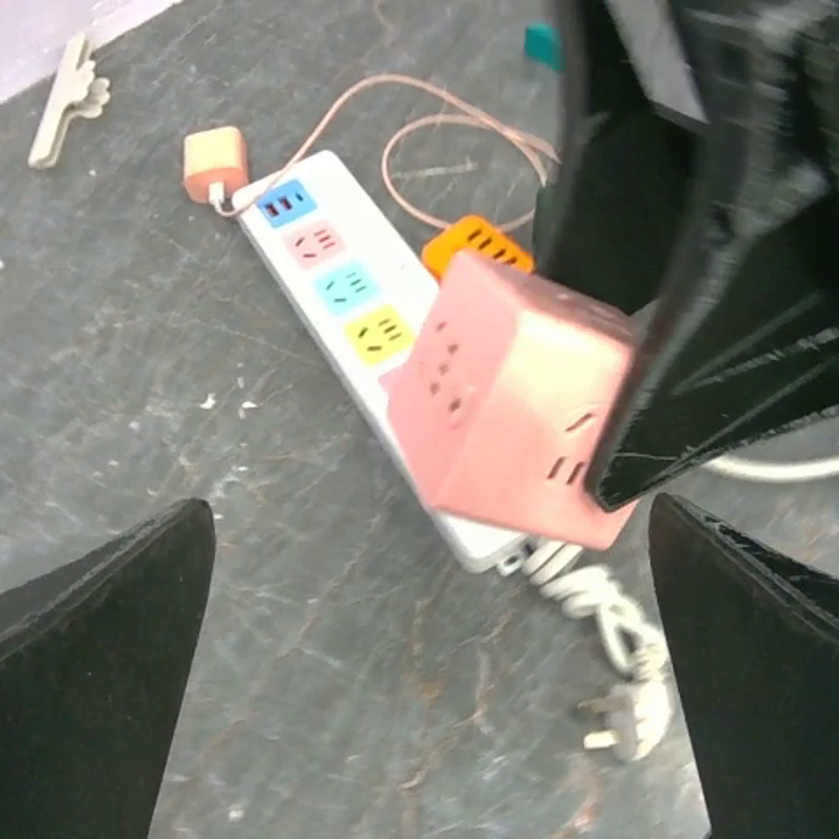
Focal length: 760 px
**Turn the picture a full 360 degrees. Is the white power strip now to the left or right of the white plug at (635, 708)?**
Left.

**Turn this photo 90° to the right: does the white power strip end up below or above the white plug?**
Above.

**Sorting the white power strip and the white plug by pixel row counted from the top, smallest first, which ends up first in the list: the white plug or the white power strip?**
The white power strip.

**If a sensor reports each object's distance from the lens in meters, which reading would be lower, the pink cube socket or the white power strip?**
The pink cube socket.

